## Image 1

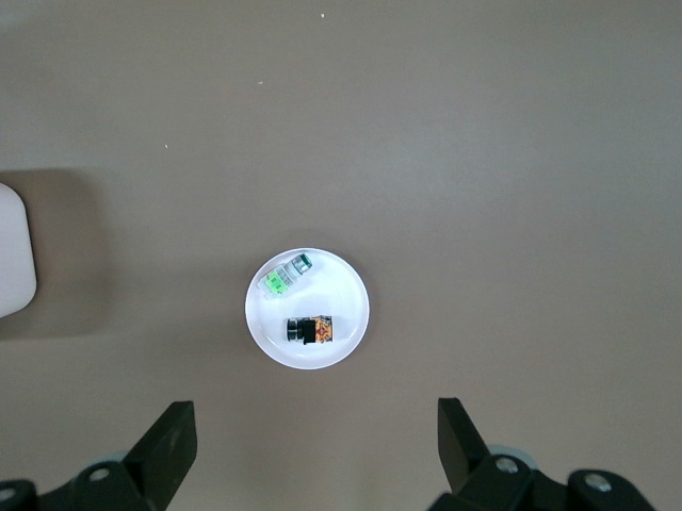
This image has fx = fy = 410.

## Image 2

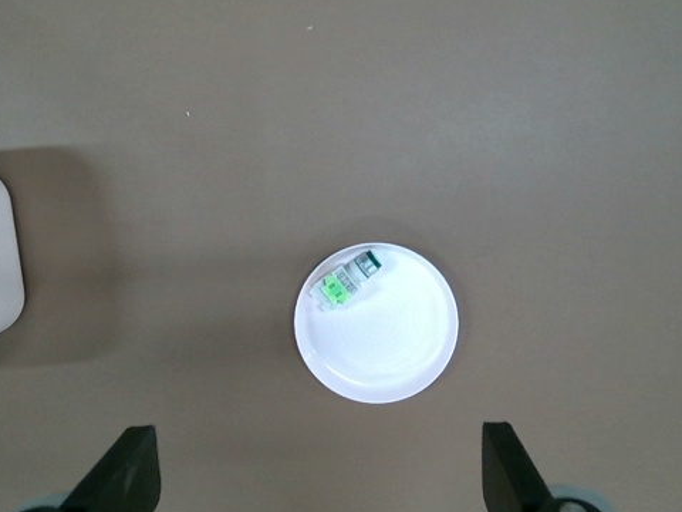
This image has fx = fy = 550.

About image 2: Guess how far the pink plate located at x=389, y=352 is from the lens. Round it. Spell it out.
Sixty-three centimetres
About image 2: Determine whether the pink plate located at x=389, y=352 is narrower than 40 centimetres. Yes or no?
Yes
